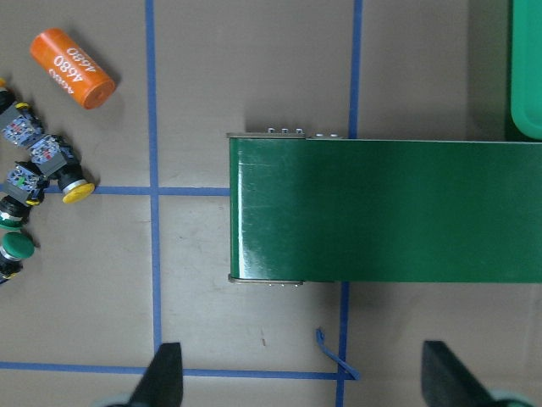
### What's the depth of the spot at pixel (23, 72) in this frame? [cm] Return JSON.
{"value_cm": 46.3}

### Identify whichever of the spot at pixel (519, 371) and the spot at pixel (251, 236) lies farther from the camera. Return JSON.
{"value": "spot at pixel (519, 371)"}

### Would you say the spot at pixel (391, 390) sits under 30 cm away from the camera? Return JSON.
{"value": false}

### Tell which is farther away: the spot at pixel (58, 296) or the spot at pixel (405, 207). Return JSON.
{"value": "spot at pixel (58, 296)"}

